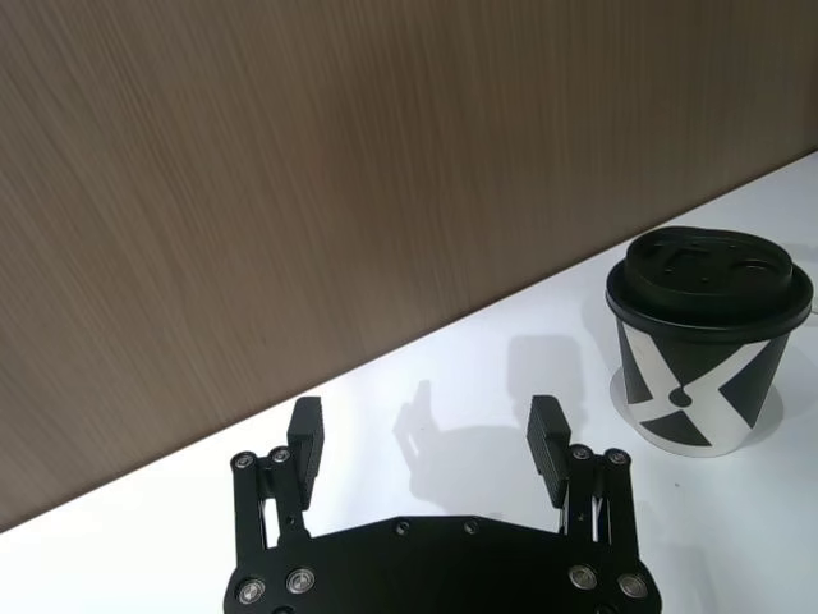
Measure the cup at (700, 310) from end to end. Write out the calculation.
Physical size ~ 11.8 cm
Opposite edges: (641, 435), (737, 233)
Size in the image = sqrt((737 - 641)**2 + (435 - 233)**2) = 224 px
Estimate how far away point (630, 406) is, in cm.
28.2
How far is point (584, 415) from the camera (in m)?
0.311
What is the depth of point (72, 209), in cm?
28.4
